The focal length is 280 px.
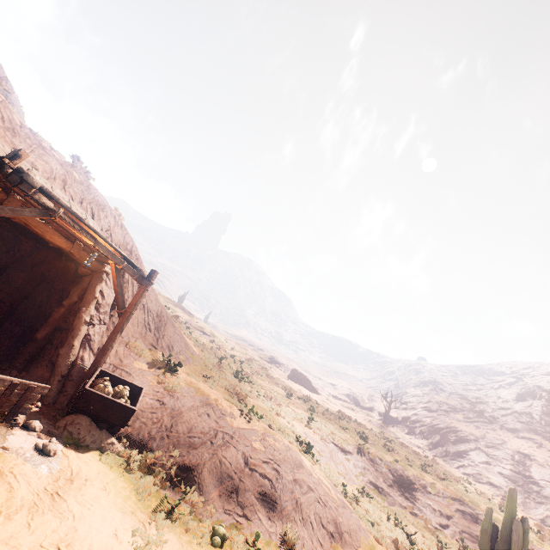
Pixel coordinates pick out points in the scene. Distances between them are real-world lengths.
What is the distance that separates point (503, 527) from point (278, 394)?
17.5m

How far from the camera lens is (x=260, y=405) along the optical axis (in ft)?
51.0

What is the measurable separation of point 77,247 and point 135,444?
651 centimetres

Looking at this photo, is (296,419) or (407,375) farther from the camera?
(407,375)

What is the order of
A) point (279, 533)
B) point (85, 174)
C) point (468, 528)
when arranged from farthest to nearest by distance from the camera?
point (468, 528), point (85, 174), point (279, 533)

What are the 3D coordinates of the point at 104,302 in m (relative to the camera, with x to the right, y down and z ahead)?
(-6.41, 1.05, 10.34)

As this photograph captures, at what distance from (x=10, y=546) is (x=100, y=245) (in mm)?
6154

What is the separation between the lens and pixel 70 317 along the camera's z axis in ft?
31.7

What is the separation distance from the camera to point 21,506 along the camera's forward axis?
440 cm

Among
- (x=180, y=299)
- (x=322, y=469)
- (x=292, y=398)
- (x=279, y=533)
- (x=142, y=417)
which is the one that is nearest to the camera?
(x=279, y=533)

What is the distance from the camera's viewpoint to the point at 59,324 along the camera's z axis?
9641 mm

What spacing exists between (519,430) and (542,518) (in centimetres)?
2583

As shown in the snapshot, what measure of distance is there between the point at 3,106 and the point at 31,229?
5.62 m

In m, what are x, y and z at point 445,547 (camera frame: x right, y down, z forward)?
(8.77, 14.02, 14.13)

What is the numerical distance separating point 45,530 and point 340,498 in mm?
9647

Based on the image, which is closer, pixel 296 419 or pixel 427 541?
pixel 427 541

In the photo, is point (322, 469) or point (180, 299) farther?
point (180, 299)

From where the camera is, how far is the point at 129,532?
5086 mm

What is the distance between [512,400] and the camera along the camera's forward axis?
197ft

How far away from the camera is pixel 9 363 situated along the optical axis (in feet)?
31.0

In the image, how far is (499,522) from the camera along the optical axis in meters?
17.9

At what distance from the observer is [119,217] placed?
14000mm

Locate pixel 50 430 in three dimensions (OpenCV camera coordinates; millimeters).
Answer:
(-5379, 3733, 6582)
